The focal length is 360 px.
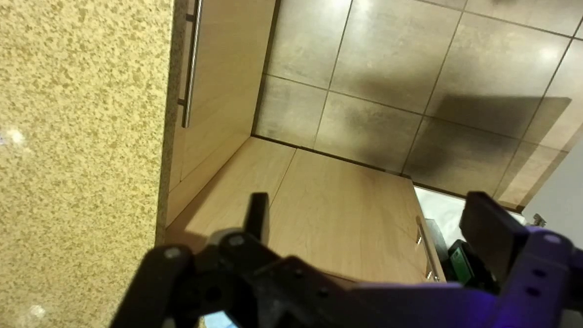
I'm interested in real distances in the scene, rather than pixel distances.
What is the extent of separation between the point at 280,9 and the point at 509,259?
125.4 centimetres

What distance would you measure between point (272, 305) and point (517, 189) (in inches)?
58.98

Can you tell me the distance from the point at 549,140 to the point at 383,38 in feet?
2.24

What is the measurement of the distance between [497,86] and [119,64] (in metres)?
1.19

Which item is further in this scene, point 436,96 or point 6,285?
point 436,96

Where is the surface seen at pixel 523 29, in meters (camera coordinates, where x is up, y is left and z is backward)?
(0.429, -0.740, -1.148)

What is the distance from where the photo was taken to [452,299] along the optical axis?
92 mm

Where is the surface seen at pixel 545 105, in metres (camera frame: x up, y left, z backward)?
(0.198, -0.861, -1.215)

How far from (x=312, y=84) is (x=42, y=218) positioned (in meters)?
0.94

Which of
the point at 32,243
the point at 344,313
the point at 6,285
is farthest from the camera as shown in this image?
the point at 6,285

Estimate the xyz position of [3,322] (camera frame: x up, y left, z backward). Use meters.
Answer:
(-0.314, 0.568, -0.722)

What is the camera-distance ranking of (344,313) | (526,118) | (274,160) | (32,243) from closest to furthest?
(344,313), (32,243), (274,160), (526,118)

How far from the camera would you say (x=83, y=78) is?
1.647 ft

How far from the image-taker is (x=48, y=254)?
0.63 metres

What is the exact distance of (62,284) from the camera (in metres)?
0.66

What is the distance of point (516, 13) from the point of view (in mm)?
1135

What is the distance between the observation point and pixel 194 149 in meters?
0.75

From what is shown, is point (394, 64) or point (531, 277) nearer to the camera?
point (531, 277)

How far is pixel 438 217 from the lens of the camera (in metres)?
1.27

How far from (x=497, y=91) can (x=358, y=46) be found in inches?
19.55

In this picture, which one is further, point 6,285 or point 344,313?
point 6,285

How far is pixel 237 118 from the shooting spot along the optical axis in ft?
3.43

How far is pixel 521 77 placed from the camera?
3.924 feet
